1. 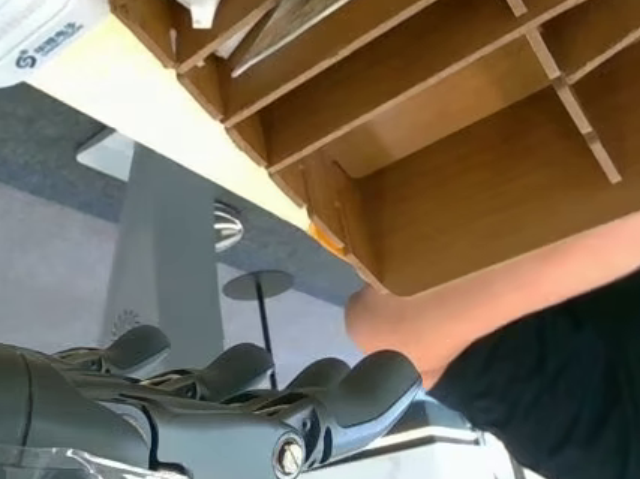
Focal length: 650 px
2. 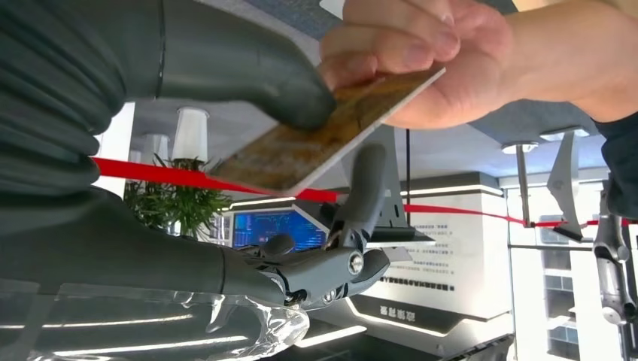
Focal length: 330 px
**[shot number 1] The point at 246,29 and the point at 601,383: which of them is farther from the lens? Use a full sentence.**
Given the point at 246,29 and the point at 601,383, the farther one from the lens is the point at 601,383.

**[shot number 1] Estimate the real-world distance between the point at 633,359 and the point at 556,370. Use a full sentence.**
As the crow flies, the point at 633,359 to the point at 556,370 is 8.7 centimetres.

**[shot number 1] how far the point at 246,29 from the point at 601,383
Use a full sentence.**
In the real scene, the point at 246,29 and the point at 601,383 are separated by 52.4 centimetres, point to point.

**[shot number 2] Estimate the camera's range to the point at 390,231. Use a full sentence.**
Seen from the camera, the point at 390,231 lies at a depth of 116.7 centimetres.

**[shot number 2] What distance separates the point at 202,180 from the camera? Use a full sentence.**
Relative to the camera, the point at 202,180 sits at a depth of 114.0 centimetres.

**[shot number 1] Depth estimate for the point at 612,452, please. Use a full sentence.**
The distance from the camera to the point at 612,452 comes out to 62.1 centimetres.

